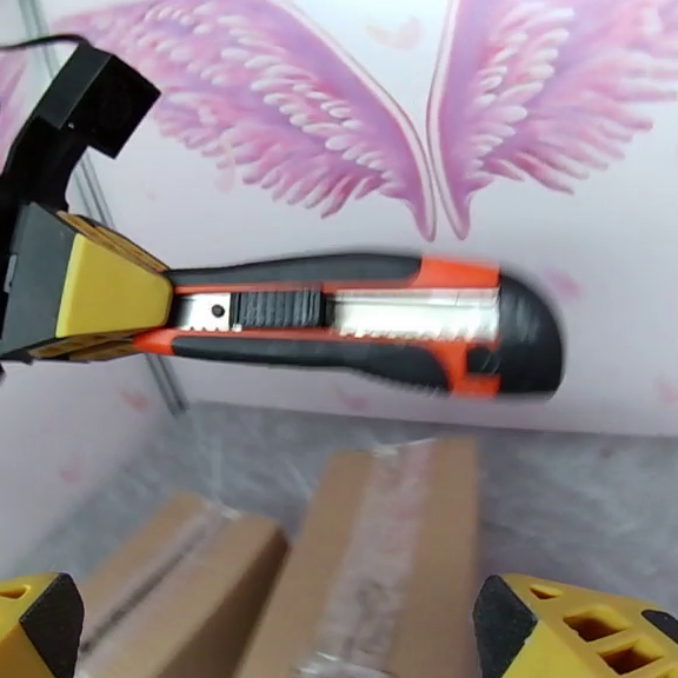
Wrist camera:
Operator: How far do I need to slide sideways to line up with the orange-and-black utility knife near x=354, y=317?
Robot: 2.1 centimetres right
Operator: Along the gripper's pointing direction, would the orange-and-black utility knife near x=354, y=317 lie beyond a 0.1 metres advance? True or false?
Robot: False
